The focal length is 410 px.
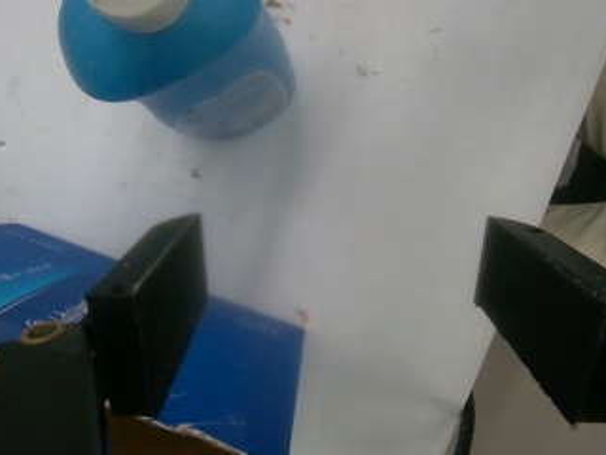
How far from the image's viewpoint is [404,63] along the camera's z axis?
0.296 meters

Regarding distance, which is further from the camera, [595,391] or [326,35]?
[326,35]

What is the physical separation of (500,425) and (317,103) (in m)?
0.871

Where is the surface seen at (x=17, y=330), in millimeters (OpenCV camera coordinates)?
(-126, 46, 180)

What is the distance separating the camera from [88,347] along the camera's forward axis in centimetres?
6.4

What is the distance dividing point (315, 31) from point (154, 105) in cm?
15.8

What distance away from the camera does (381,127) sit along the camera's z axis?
0.989 feet

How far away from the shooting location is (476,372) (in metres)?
0.320

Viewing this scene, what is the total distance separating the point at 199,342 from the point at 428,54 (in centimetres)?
24.9

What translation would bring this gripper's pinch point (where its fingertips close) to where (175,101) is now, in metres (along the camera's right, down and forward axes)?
(-0.067, -0.064, 0.072)

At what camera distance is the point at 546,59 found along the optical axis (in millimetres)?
292

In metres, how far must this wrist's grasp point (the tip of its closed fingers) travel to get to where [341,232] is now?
0.199

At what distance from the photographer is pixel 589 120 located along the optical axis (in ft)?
1.531

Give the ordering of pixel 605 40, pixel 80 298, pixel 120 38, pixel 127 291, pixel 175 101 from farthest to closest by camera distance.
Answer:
pixel 605 40
pixel 80 298
pixel 175 101
pixel 120 38
pixel 127 291

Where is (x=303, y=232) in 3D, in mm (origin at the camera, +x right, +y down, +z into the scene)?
(1, 4, 312)

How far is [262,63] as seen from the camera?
7.56 inches

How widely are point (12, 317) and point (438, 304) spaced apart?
270 mm

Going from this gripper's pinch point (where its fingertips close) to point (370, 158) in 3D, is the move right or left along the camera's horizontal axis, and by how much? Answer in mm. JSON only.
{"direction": "right", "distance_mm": 40}

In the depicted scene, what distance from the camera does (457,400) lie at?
0.323m

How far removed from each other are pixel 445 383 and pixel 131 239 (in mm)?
270

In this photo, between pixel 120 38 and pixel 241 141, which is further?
pixel 241 141

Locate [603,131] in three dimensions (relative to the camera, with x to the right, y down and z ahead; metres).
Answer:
(0.344, -0.110, 0.468)

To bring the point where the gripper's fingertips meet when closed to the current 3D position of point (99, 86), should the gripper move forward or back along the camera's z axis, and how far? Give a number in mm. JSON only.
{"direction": "forward", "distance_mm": 40}

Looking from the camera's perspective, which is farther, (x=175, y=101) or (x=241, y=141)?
(x=241, y=141)

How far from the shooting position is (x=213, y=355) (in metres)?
0.229

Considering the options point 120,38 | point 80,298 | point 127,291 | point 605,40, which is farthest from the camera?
point 605,40

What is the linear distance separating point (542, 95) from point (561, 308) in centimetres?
27.4
